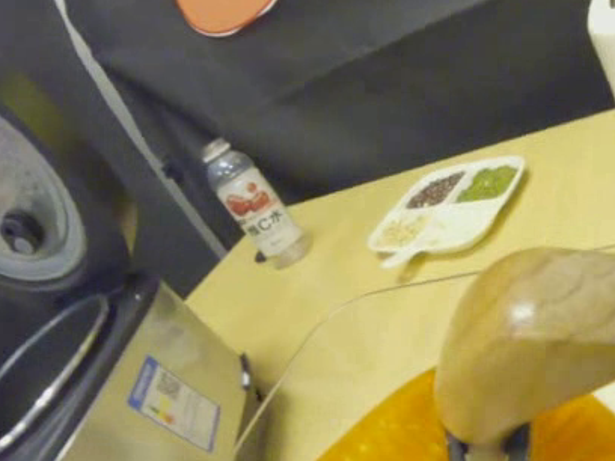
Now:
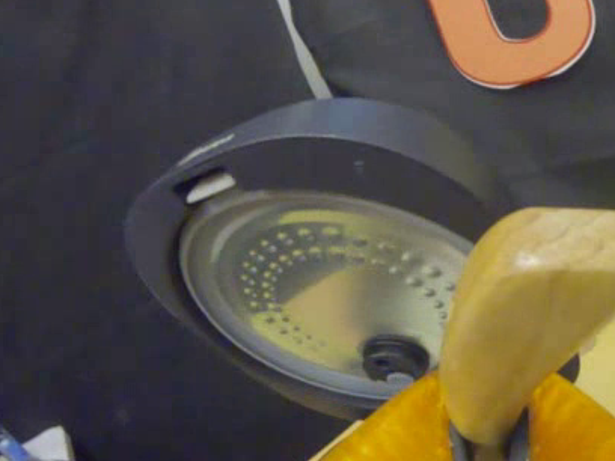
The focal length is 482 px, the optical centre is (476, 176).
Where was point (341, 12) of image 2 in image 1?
out of view
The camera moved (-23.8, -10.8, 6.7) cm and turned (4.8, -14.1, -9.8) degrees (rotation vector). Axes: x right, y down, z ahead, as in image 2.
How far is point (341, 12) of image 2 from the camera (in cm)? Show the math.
Match in image 1: out of view, so can't triangulate
Estimated depth ≈ 83.8 cm
